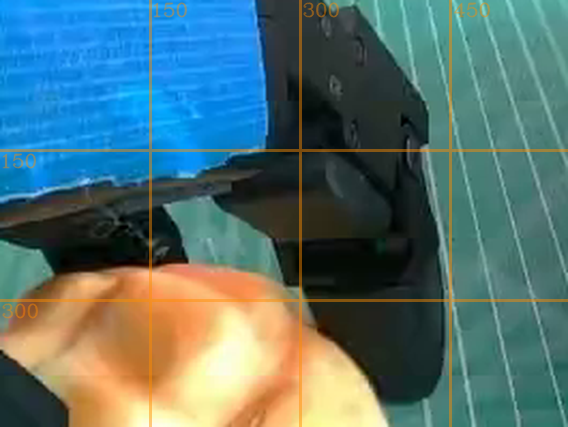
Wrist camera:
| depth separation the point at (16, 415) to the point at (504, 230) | 14.0 cm. |
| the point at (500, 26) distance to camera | 31.1 cm. |
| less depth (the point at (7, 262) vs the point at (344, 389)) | The point at (344, 389). |
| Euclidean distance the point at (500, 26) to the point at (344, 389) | 20.8 cm. |
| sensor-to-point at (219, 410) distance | 12.7 cm. |
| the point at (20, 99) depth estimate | 6.7 cm. |
